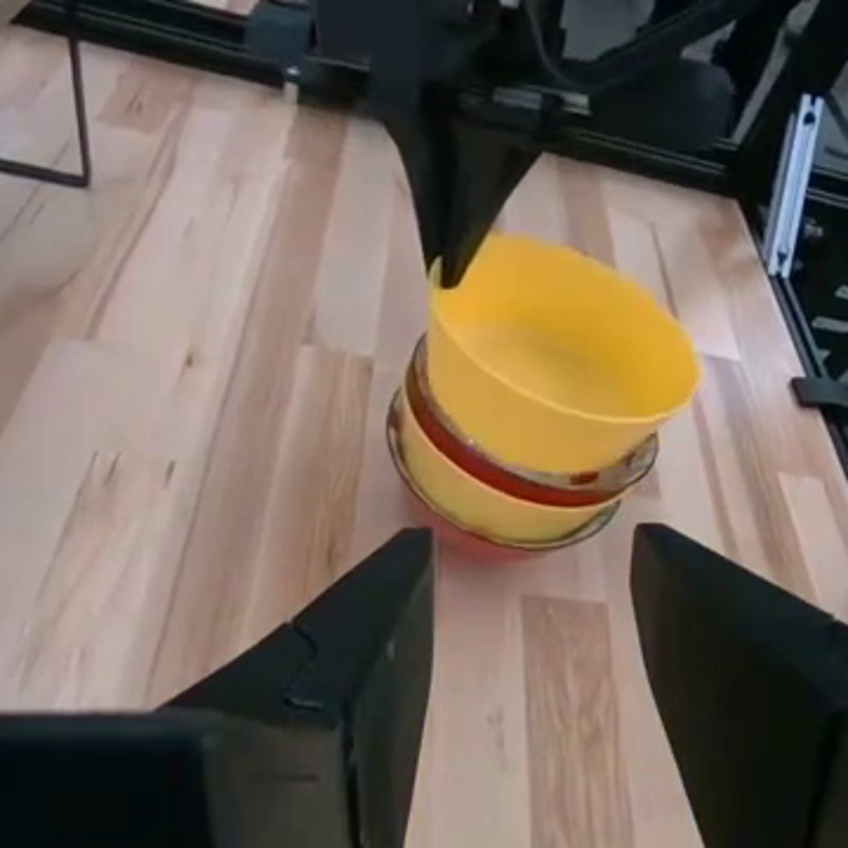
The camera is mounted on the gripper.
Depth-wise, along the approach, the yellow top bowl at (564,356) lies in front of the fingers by 260 millimetres.
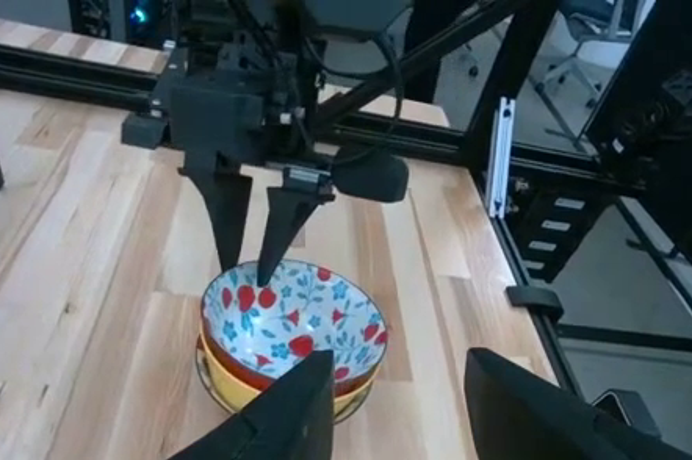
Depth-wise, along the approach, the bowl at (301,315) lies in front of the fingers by 251 millimetres.
